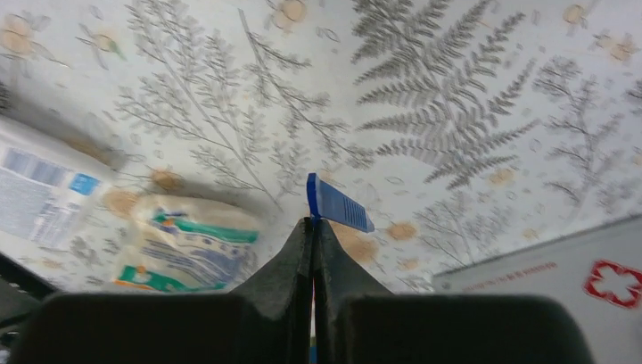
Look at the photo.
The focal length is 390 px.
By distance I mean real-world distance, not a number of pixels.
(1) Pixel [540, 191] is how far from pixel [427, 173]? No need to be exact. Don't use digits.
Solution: Nine centimetres
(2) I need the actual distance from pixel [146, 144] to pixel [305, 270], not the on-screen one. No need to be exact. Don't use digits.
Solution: Seventeen centimetres
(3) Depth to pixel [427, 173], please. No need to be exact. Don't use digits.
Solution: Twenty-six centimetres
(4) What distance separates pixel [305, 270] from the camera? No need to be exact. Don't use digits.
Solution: Nine centimetres
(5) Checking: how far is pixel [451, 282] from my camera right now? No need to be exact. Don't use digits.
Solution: Thirty-three centimetres
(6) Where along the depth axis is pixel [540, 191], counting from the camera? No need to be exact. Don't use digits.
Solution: Twenty-eight centimetres
